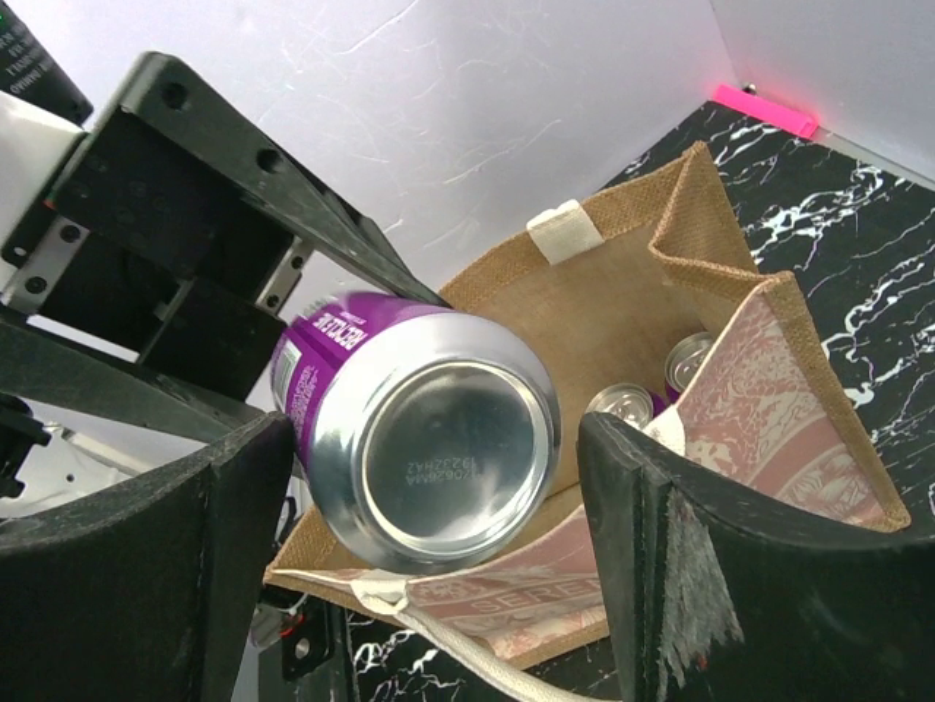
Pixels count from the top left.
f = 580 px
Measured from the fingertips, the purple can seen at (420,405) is 20 millimeters away.
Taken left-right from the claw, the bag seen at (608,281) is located 107 millimeters to the right.
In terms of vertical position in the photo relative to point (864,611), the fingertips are further up.
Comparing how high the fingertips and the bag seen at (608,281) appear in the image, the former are lower.
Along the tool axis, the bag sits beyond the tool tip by 206 millimeters.
